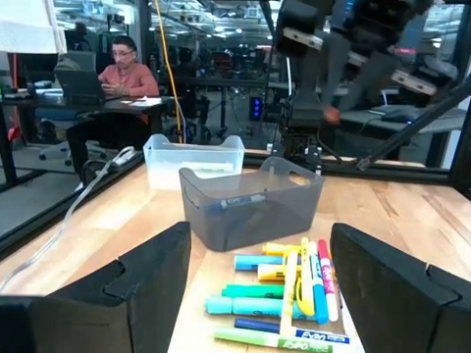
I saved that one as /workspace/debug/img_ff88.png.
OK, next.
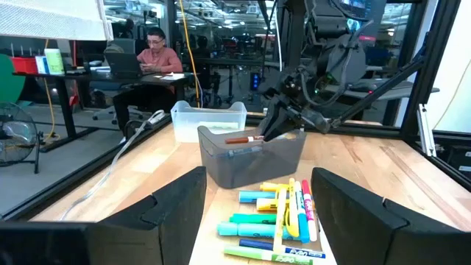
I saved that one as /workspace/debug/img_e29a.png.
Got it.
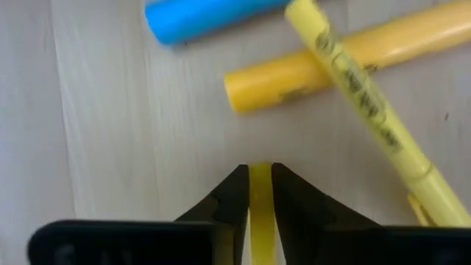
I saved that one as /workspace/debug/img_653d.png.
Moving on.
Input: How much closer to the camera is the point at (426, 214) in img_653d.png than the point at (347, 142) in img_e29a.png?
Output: 23 inches
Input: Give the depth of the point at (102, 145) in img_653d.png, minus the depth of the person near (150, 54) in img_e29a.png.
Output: -92 inches
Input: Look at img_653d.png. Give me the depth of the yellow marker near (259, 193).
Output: 4 inches
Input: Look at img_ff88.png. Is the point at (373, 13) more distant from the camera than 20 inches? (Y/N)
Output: N
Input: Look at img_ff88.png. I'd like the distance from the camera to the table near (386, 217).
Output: 22 inches
